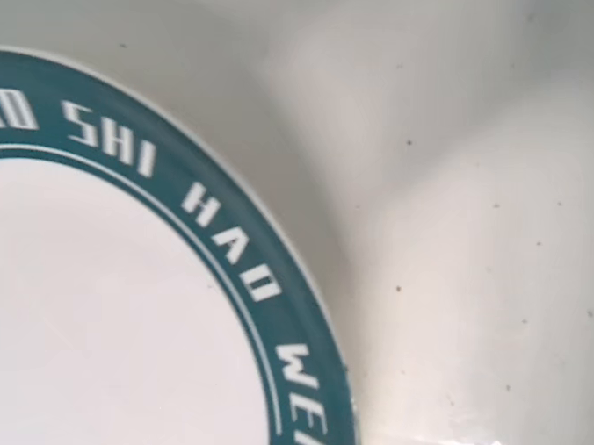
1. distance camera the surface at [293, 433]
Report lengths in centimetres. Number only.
14.9
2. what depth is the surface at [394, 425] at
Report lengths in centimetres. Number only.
15.0
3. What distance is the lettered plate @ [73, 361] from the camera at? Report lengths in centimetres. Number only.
16.8
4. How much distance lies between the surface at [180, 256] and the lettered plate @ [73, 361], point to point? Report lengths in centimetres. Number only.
5.1
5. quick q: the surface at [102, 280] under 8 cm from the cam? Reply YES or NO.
NO
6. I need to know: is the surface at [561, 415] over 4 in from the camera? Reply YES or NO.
YES
